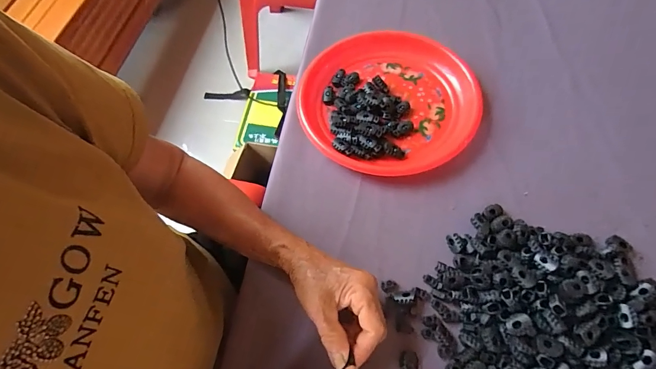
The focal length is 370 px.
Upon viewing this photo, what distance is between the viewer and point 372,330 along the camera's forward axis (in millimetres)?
318

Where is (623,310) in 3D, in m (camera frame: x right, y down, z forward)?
(0.269, 0.114, 0.339)

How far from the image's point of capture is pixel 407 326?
0.369 metres

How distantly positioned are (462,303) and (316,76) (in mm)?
321

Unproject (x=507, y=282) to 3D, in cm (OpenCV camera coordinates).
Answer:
(17.1, 9.3, 35.6)

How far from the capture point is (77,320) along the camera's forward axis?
0.216m

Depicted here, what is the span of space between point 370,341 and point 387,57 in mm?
391

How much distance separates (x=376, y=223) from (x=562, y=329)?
196mm

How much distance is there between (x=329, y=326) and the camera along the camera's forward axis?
315 mm

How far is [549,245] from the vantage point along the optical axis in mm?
373

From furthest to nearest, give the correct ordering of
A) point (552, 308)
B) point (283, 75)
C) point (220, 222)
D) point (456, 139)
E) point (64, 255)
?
point (283, 75)
point (456, 139)
point (220, 222)
point (552, 308)
point (64, 255)

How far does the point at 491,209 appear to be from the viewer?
416mm

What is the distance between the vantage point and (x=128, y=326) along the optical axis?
25.1cm

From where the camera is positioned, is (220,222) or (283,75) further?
(283,75)

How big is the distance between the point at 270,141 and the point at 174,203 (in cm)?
64.1

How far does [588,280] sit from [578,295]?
0.070 feet

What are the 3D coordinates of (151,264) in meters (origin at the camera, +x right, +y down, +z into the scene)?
(-0.129, 0.059, 0.274)

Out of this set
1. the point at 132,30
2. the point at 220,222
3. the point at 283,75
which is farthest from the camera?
the point at 132,30

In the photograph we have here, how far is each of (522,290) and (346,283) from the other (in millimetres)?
168

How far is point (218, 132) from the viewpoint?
4.136 feet

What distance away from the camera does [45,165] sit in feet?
0.695

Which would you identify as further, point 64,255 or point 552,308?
point 552,308
